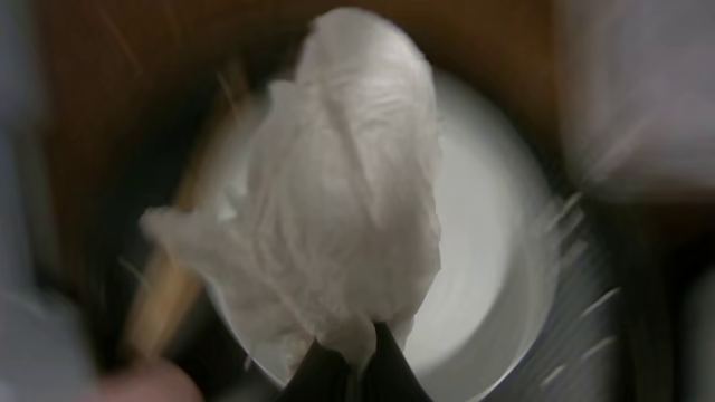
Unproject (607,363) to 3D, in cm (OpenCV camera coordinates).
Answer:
(12.3, 8.0, 17.5)

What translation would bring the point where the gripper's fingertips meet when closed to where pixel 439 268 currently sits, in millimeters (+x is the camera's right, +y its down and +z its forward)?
(46, 2, 100)

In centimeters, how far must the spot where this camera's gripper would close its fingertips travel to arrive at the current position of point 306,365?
3.1

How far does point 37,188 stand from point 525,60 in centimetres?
36.0

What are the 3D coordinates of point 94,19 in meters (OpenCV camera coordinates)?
(-0.181, -0.125, 0.249)

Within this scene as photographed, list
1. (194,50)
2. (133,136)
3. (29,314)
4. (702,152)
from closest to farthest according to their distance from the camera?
(702,152), (194,50), (133,136), (29,314)

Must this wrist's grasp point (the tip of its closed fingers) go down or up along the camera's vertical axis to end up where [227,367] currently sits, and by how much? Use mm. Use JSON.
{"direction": "down", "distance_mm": 85}

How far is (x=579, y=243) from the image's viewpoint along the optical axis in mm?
170

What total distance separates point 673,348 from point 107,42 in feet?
1.219

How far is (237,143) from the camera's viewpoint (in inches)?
8.75

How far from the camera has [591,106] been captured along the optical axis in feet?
0.539

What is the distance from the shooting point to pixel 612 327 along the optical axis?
0.563 ft

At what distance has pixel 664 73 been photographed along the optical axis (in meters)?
0.154

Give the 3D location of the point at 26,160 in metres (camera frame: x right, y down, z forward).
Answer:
(-0.259, -0.031, 0.283)

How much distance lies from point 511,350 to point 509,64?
0.141 m

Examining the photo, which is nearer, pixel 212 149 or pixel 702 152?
pixel 702 152

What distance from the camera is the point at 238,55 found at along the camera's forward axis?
216 mm

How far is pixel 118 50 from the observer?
0.247 meters

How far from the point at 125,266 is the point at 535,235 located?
0.279 meters

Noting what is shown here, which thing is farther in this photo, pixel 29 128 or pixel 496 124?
pixel 29 128

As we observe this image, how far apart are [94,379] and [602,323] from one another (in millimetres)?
376

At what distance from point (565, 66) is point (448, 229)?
0.310 ft

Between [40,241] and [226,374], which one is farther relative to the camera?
[40,241]

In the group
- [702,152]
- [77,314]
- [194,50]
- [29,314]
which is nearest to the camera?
[702,152]

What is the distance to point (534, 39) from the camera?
0.167 metres

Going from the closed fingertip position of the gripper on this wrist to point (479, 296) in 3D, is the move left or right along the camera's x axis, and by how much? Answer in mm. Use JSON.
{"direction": "right", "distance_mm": 66}

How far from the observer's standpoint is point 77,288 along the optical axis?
29.4 cm
